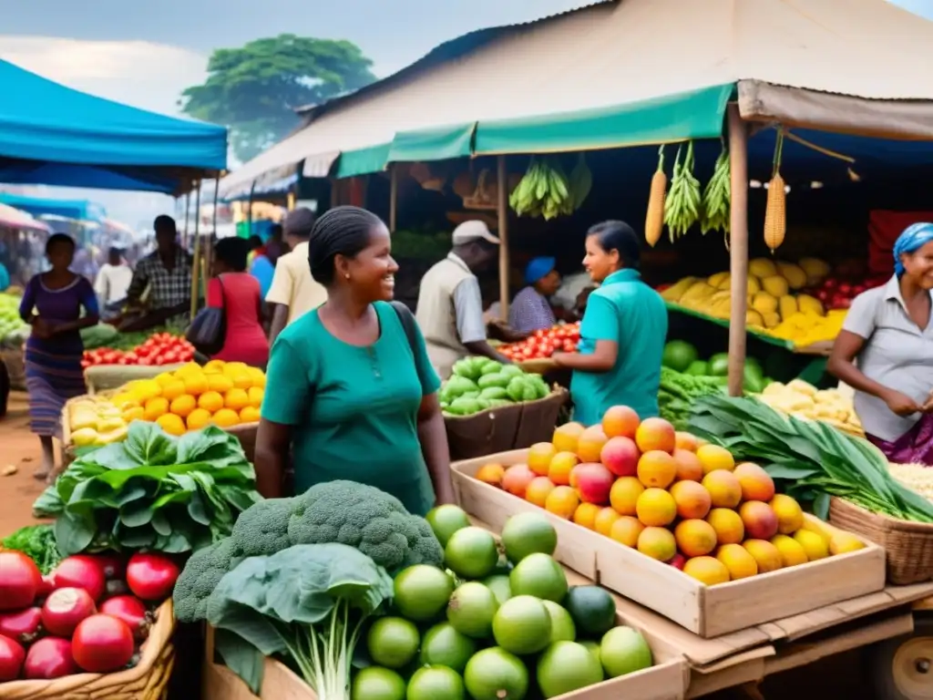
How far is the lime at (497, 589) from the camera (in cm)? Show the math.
Endpoints: (491, 574), (509, 598)
Actual span ≈ 7.9 cm
Span in the image = √((509 − 491)² + (598 − 574)²) = 30 px
Focal length ≈ 850 px
Depth = focal length × actual span ÷ span in the image = 850 × 7.9 ÷ 30 = 223.8 cm
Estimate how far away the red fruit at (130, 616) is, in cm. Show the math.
Endpoints: (103, 601), (146, 635)
Actual span ≈ 13.9 cm
Span in the image = √((146 − 103)² + (635 − 601)²) = 55 px
Depth = focal length × actual span ÷ span in the image = 850 × 13.9 ÷ 55 = 214.8 cm
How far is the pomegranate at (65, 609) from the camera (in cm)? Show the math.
Endpoints: (46, 630), (85, 590)
Actual span ≈ 13.5 cm
Span in the image = √((85 − 46)² + (630 − 590)²) = 56 px
Depth = focal length × actual span ÷ span in the image = 850 × 13.5 ÷ 56 = 204.9 cm
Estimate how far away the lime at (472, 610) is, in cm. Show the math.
Endpoints: (474, 581), (474, 638)
Actual span ≈ 13.9 cm
Span in the image = 638 − 581 = 57 px
Depth = focal length × actual span ÷ span in the image = 850 × 13.9 ÷ 57 = 207.3 cm
